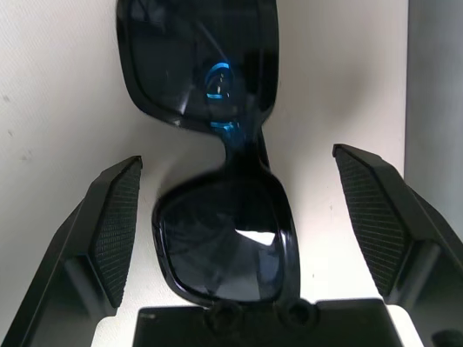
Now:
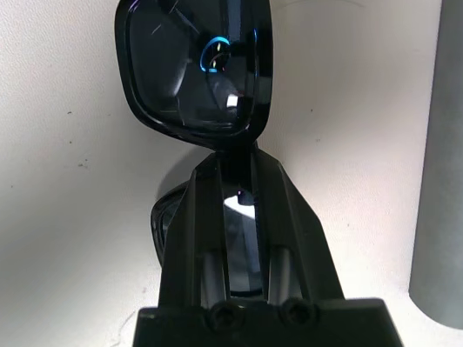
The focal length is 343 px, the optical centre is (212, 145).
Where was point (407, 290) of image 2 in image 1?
hidden
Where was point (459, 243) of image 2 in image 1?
hidden
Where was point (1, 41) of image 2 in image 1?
out of view
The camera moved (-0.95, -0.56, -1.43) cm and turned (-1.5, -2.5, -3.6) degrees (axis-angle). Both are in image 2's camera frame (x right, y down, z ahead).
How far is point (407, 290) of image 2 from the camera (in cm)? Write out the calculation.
Same point in image 1: hidden, so can't triangulate
Estimated depth ≈ 18.2 cm
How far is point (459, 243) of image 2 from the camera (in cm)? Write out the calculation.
Same point in image 1: hidden, so can't triangulate
Estimated depth ≈ 16.4 cm
